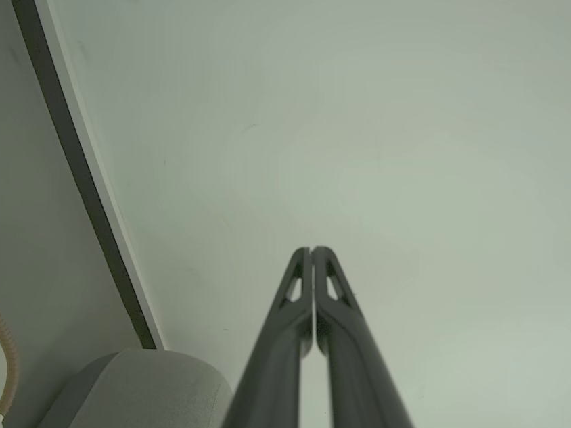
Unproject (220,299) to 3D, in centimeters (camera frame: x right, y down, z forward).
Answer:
(-16.7, 22.3, 85.0)

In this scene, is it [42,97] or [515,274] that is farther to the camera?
[515,274]

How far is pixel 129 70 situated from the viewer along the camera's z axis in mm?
597

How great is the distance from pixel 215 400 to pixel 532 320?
802mm

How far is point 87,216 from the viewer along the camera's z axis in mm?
749

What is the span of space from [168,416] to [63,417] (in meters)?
0.190

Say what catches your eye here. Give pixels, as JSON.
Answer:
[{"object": "narrow triangular cut-out", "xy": [297, 289]}]

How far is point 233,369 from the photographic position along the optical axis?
99.2 centimetres

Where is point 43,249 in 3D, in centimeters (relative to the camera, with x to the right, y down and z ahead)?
(-45.3, 6.6, 62.9)

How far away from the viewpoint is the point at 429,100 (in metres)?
0.571

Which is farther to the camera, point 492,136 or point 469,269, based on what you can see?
point 469,269

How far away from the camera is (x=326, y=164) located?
2.119 ft

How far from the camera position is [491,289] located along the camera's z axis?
756 millimetres

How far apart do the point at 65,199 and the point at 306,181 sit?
1.604ft

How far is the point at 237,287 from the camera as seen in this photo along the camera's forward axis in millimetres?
823

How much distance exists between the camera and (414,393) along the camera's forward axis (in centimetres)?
97.5

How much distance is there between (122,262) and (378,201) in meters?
0.620

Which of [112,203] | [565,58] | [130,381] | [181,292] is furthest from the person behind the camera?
[181,292]
